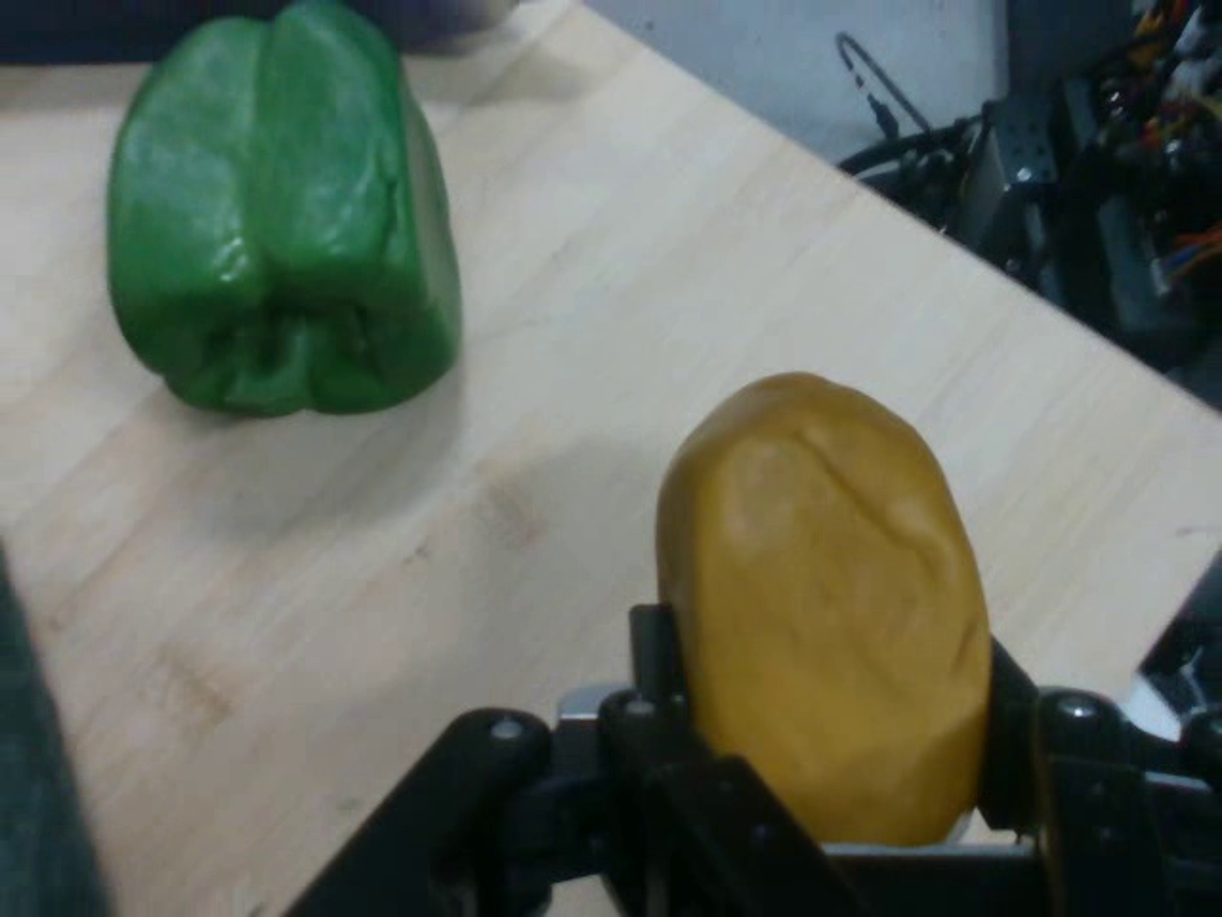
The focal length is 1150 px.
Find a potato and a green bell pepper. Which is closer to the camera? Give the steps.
Potato: at (827, 602), depth ≈ 15.0 cm
Green bell pepper: at (283, 207), depth ≈ 22.5 cm
Depths: 15.0 < 22.5
Closer: potato
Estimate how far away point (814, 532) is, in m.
0.154
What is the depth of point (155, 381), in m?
0.277
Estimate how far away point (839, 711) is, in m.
0.144
